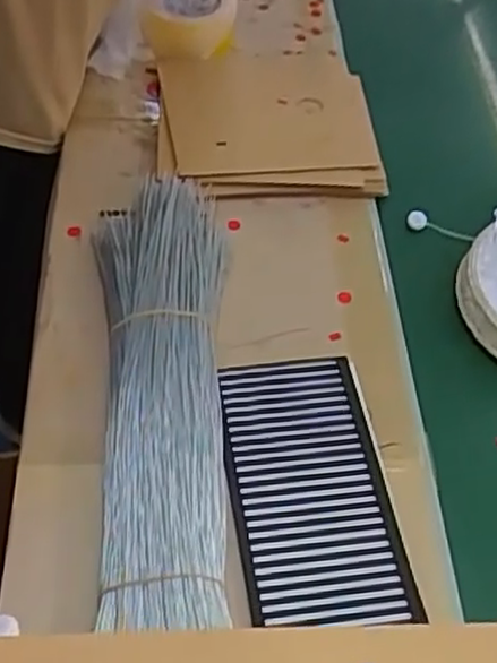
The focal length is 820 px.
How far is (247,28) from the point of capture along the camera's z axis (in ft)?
3.402

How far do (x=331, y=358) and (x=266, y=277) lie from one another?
11.3cm

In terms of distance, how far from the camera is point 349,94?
963 mm

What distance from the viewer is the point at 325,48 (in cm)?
103.6

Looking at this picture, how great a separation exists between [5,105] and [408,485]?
55.6 cm

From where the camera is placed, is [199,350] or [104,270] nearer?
[199,350]

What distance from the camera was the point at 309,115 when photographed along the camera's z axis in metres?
0.936

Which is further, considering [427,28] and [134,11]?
[427,28]

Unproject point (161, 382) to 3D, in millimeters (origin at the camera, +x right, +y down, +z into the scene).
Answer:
(-70, 41, 654)

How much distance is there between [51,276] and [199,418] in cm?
24.1

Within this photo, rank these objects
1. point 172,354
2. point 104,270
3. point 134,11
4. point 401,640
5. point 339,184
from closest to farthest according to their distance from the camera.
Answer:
point 401,640
point 172,354
point 104,270
point 339,184
point 134,11

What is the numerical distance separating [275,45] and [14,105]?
1.153ft

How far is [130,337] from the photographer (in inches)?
27.52

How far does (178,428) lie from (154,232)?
0.735 ft

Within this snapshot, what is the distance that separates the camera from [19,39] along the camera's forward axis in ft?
2.621

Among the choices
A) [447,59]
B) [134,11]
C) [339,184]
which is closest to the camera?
[339,184]

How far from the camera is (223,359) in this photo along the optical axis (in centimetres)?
71.3

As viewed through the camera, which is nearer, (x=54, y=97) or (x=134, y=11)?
(x=54, y=97)

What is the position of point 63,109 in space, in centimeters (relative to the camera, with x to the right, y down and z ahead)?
(-19.3, -23.2, 85.2)

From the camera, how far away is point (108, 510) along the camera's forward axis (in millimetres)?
612

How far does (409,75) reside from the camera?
121.1cm

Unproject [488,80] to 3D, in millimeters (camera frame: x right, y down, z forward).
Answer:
(299, -313, 1033)

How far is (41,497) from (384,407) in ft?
0.982
